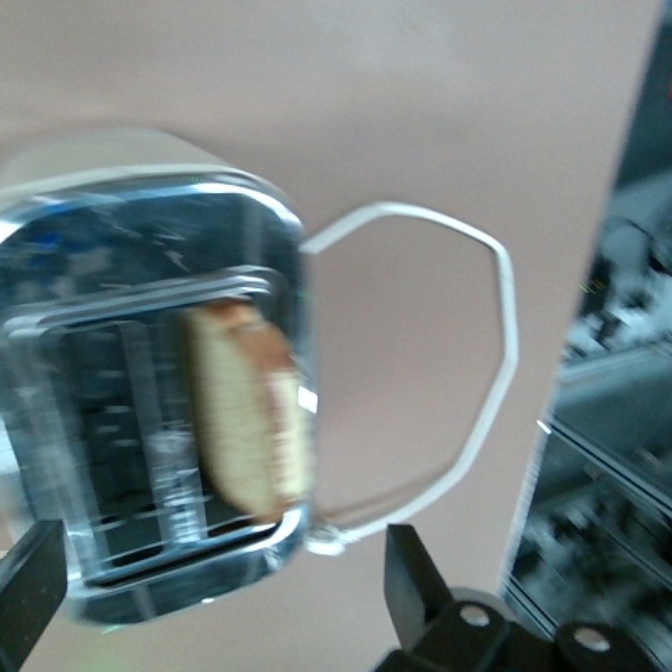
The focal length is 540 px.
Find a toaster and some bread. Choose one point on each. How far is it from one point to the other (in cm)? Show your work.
Toaster: pixel (94, 420), depth: about 24.7 cm
Bread: pixel (248, 413), depth: about 23.6 cm
Offset across the image: about 7.1 cm
Depth offset = 24.7 - 23.6 = 1.1 cm
Straight-line distance = sqrt(offset across the image^2 + depth offset^2) = sqrt(7.1^2 + 1.1^2) = 7.2 cm
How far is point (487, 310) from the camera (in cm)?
56.2
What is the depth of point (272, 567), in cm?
32.2
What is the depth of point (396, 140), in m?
0.444
